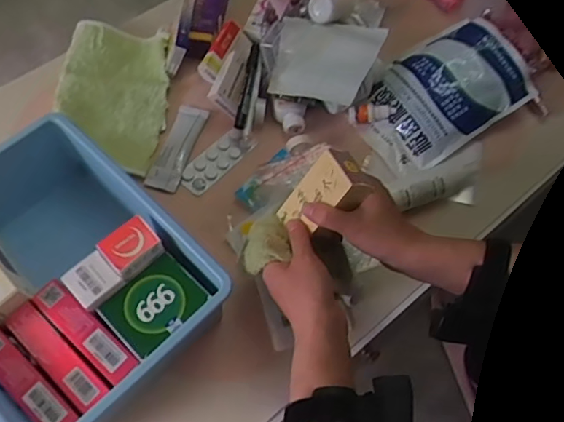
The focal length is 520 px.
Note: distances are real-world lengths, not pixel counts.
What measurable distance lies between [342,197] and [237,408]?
255 millimetres

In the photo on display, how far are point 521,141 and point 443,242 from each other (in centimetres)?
33.7

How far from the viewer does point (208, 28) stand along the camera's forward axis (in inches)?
30.14

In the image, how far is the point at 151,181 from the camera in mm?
675

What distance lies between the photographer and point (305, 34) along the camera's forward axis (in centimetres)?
73.6

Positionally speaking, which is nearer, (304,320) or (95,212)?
(304,320)

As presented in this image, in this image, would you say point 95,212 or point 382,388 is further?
point 95,212

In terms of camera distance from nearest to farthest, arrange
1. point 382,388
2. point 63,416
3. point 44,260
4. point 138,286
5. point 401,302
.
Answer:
point 382,388, point 63,416, point 138,286, point 401,302, point 44,260

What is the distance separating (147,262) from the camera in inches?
21.31

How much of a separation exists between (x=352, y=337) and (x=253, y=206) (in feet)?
0.665

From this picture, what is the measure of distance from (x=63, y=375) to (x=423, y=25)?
0.713 m

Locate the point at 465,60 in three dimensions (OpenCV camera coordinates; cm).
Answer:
(25.3, -20.8, 70.9)

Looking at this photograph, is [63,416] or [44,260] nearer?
[63,416]

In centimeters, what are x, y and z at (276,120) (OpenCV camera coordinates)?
(-0.8, -12.5, 71.1)

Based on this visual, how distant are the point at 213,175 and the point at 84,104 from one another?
203 millimetres

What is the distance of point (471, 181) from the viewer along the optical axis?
0.696 metres

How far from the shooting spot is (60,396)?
18.93 inches

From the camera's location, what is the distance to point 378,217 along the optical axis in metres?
0.491

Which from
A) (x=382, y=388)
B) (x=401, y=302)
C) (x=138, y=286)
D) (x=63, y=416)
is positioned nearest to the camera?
(x=382, y=388)

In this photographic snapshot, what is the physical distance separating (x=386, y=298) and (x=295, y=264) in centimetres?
18.6

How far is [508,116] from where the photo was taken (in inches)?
28.41

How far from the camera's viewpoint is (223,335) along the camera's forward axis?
0.583 metres

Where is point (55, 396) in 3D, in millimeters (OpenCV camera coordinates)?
(-211, 173, 480)
